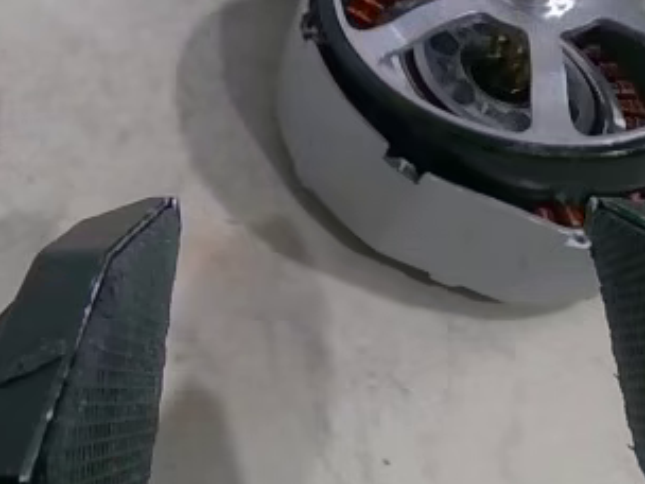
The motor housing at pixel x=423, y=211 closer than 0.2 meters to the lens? Yes.
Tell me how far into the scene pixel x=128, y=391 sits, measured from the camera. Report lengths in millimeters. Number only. 94
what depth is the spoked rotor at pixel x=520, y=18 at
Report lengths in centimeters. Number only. 13.8
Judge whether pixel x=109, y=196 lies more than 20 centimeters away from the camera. No.
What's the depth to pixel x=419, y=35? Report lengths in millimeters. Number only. 134
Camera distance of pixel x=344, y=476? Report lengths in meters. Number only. 0.121
